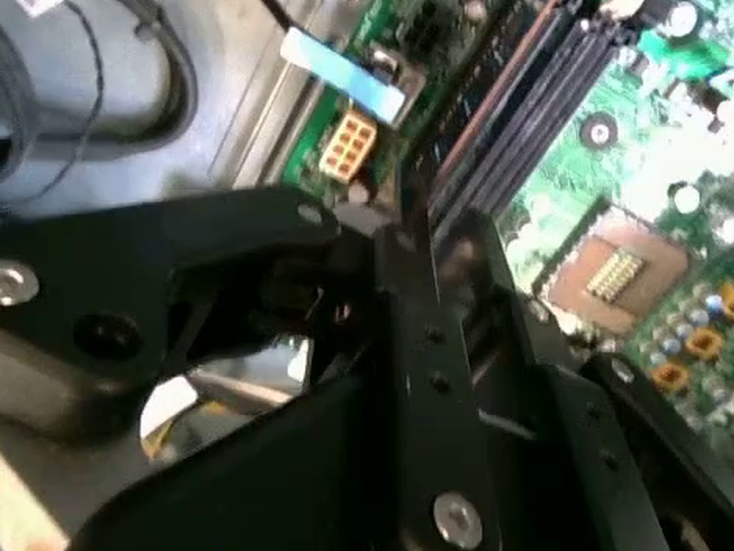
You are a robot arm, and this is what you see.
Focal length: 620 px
- Work out how far point (187,179) is from the camera's viewpoint. Use cm. No need to be exact.
- 22 cm
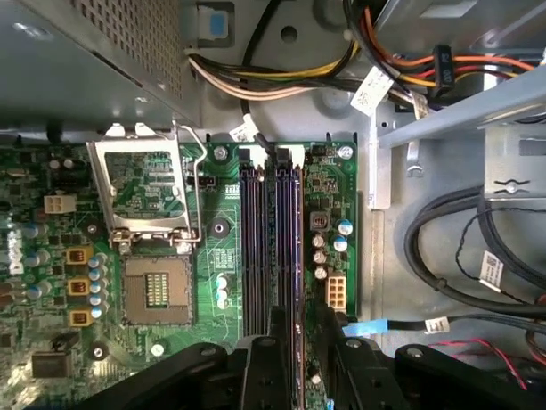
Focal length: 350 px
- Work out how far the small cream connector at (336,293) is from the camera's viewpoint. Use cm. No need to be exact.
- 20 cm
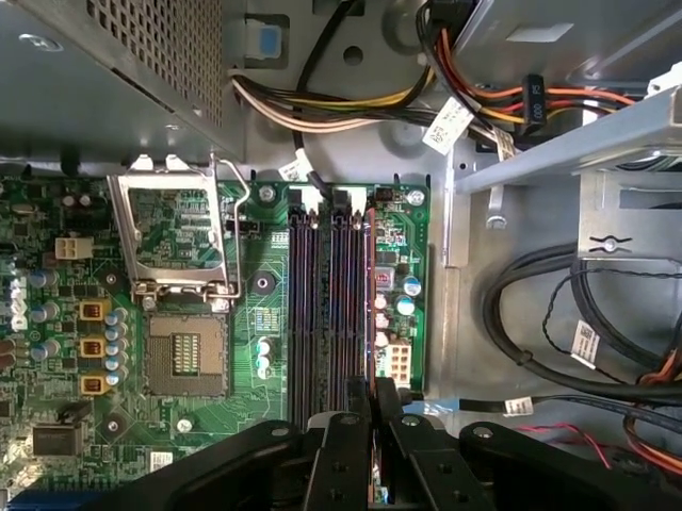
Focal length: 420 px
- Work out how far the open processor socket at (187,352) is from the camera's viewpoint. Use cm. No need to be exact.
- 21 cm
